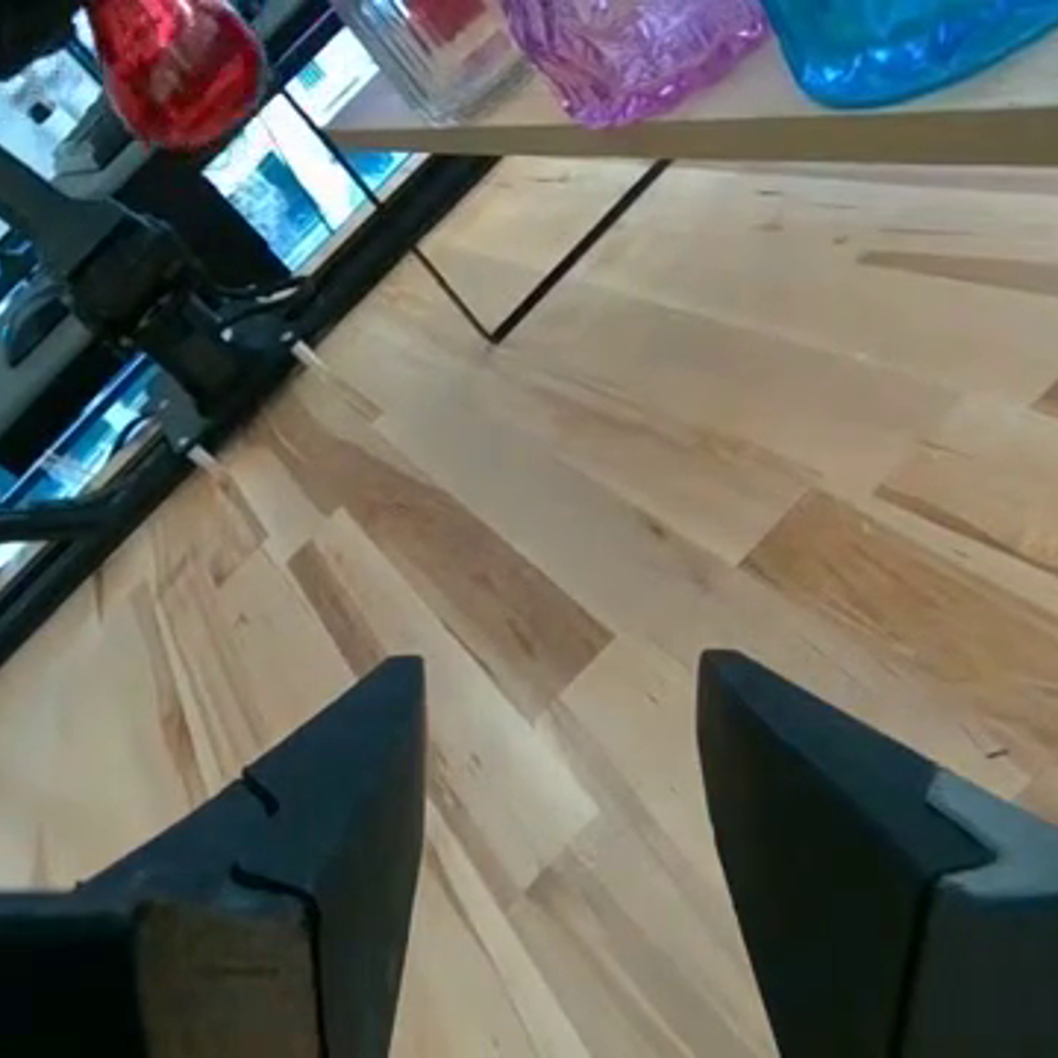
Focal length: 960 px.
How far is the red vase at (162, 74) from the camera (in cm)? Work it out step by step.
Real size ≈ 6.3 cm
Opposite edges: (107, 74), (263, 74)
Apparent size = 263 − 107 = 156 px
Distance from the camera = focal length × real size ÷ apparent size = 960 × 6.3 ÷ 156 = 38.8 cm
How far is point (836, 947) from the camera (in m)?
0.073
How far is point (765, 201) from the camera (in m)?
0.456
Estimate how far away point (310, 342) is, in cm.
72.0
